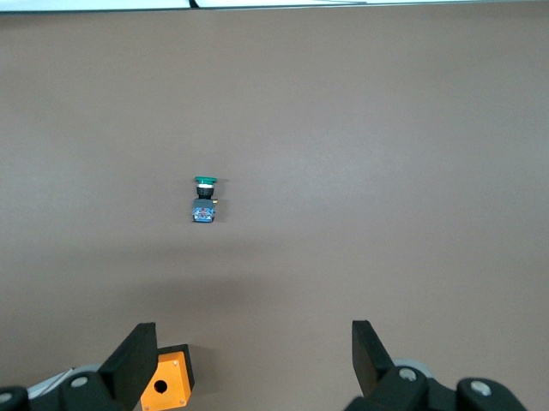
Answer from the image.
the green-capped button at 205,199 ahead of fingertips along the gripper's axis: 41.1 cm.
the green-capped button at 205,199 left-right offset relative to the gripper: 10.7 cm left.
TCP vertical move in camera frame for the green-capped button at 205,199: Up.
